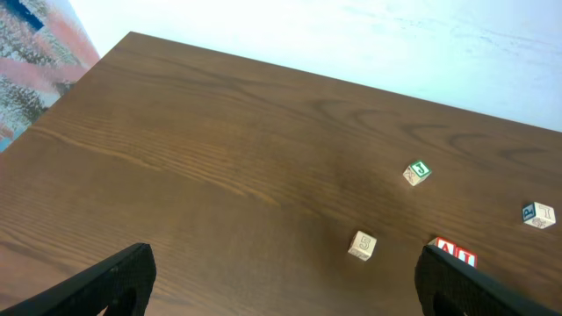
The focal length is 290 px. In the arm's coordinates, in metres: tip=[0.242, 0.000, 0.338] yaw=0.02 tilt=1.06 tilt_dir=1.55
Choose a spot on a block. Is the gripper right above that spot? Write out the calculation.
Block: at (362, 247)
Spot straight below the gripper: below the picture
Error right in the picture ≈ 0.141 m
Error up in the picture ≈ 0.105 m
Picture right, in the arm's axes = (cos(yaw), sin(yaw)) = (cos(0.02), sin(0.02)) = (1.000, 0.020)
Picture up, in the arm's axes = (-sin(yaw), cos(yaw)) = (-0.020, 1.000)
Move = error right · picture right + error up · picture up = 0.141 · (1.000, 0.020) + 0.105 · (-0.020, 1.000) = (0.139, 0.108) m
Target = tip + move = (0.242, 0.000) + (0.139, 0.108) = (0.381, 0.108) m
Length of the move = √(0.139² + 0.108²) = 0.176 m
Lined up (within 0.02 m)? 0.176 ≥ 0.02, so no
